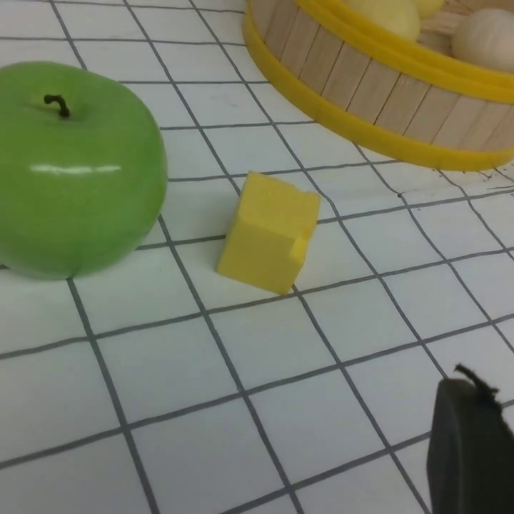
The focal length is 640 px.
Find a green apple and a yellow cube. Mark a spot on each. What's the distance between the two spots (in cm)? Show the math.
Green apple: pixel (55, 175), depth ≈ 21.1 cm
Yellow cube: pixel (274, 222), depth ≈ 26.5 cm
Difference in the image plane ≈ 7.4 cm
Depth difference = 26.5 - 21.1 = 5.4 cm
Straight-line distance = √(difference in the image plane² + depth difference²) = √(7.4² + 5.4²) = 9.2 cm
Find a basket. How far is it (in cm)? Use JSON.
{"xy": [442, 113], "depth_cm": 36.2}
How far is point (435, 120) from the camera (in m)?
0.36
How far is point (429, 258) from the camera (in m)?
0.34
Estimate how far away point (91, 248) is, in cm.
23.2
